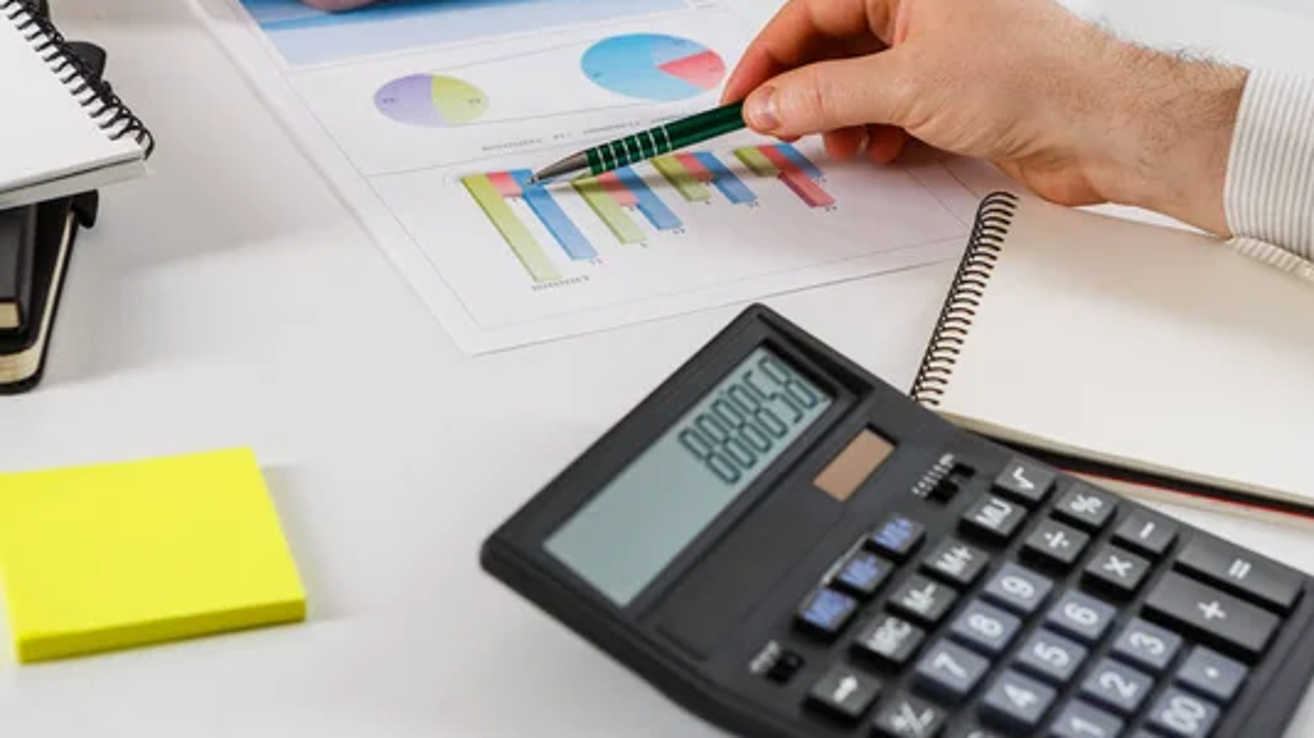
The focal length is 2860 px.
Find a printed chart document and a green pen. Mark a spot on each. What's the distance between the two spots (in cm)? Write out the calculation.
Printed chart document: at (537, 104), depth ≈ 112.8 cm
Green pen: at (645, 143), depth ≈ 108.7 cm
Gap across the image ≈ 4.8 cm
Depth gap = 112.8 - 108.7 = 4.1 cm
Distance = √(gap across the image² + depth gap²) = √(4.8² + 4.1²) = 6.3 cm
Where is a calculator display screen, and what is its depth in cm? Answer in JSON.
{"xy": [687, 476], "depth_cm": 88.2}
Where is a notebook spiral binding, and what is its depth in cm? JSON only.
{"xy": [963, 298], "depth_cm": 100.6}
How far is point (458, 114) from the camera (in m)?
1.117
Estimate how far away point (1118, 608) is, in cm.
86.6
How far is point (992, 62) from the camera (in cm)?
107.6
